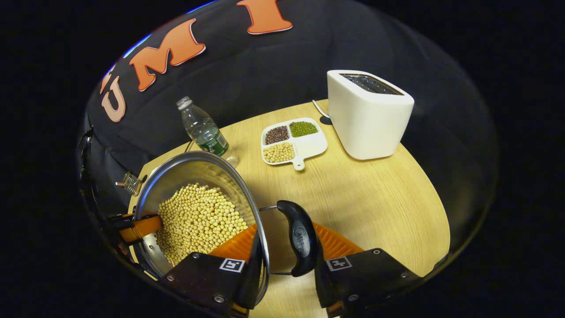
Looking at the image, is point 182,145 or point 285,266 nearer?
point 285,266

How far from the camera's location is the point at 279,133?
0.386m

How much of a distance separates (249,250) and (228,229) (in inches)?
4.19

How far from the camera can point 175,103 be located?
0.402 metres

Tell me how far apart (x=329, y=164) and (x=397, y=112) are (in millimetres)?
185

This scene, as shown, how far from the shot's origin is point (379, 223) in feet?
0.584

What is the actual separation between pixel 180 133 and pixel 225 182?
0.571m

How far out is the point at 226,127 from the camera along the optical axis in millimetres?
524

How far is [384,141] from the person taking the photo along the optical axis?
21.3 centimetres

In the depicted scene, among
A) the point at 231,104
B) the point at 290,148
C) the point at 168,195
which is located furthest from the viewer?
the point at 231,104

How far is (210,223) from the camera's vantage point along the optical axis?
0.178 metres

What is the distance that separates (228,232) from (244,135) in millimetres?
357

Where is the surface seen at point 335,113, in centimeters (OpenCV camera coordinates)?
(12.7, -13.4, 31.1)

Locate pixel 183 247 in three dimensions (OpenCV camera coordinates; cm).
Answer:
(-17.0, 16.5, 14.8)

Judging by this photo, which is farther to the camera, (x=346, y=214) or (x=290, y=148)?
(x=290, y=148)

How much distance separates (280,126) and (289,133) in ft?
0.170

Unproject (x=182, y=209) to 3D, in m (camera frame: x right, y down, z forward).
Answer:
(-0.184, 0.098, 0.194)

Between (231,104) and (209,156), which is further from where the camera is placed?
(231,104)

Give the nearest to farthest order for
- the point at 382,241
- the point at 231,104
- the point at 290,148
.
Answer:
the point at 382,241
the point at 290,148
the point at 231,104

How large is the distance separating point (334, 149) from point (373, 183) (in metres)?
0.127

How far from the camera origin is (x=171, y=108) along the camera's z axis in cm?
41.6

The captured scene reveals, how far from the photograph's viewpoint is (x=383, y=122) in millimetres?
178

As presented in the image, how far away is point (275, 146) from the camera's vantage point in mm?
339
